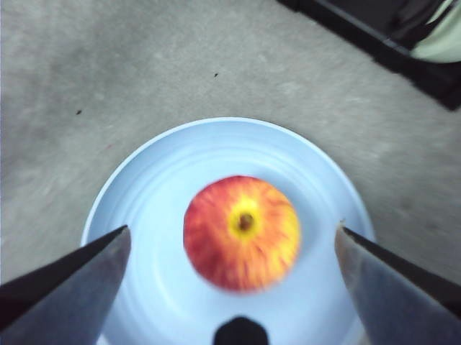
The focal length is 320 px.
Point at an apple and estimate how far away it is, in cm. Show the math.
Location: (242, 233)
Endpoints: (215, 181), (267, 286)
Apparent size = sqrt((267 - 215)^2 + (286 - 181)^2) = 117 px
True size: about 6.7 cm
Distance = focal length * true size / apparent size = 320 * 6.7 / 117 = 18.3 cm
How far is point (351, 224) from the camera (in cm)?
23.2
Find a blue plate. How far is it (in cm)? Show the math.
Location: (166, 305)
Endpoints: (83, 231), (372, 231)
Apparent size = 372 - 83 = 289 px
True size: about 20.1 cm
Distance = focal length * true size / apparent size = 320 * 20.1 / 289 = 22.3 cm
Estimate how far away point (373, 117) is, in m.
0.276
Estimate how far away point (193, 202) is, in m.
0.194
